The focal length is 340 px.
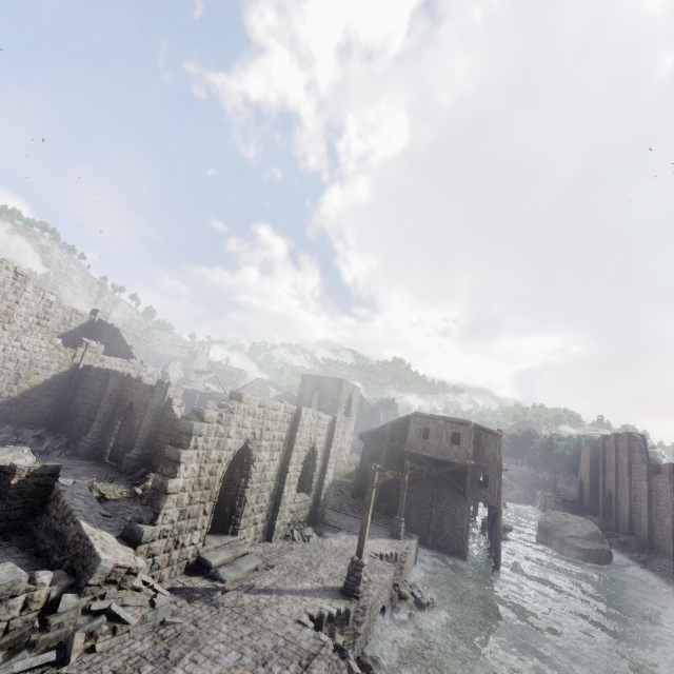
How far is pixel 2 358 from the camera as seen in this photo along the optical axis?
73.3ft

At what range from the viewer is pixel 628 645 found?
18797 mm

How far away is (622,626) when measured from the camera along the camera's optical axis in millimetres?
21125

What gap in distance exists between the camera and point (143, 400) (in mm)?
22938

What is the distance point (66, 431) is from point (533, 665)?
102ft

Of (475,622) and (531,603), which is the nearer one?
(475,622)

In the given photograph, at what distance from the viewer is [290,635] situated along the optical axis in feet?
32.2

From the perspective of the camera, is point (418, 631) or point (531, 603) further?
point (531, 603)

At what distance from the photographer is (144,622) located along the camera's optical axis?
8820 mm

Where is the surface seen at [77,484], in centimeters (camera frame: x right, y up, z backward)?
(-954, -544, -1239)

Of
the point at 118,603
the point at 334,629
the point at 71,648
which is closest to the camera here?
the point at 71,648

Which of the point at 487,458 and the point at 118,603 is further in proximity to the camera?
the point at 487,458

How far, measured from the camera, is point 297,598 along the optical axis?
11.9 metres

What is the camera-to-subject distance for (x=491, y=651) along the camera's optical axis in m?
14.9

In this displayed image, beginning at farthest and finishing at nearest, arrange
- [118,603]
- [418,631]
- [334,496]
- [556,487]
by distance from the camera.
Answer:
1. [556,487]
2. [334,496]
3. [418,631]
4. [118,603]

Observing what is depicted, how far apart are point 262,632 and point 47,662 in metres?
5.01

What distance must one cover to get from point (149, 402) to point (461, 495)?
2402cm

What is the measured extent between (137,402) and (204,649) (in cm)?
1815

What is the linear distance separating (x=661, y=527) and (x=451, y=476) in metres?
27.1

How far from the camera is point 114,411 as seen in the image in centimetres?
2367

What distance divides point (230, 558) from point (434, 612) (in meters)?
10.8

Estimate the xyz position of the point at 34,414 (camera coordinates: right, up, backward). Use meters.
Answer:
(-21.72, -5.55, -24.17)

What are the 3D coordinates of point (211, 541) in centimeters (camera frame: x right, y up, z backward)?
(-499, -813, -1338)
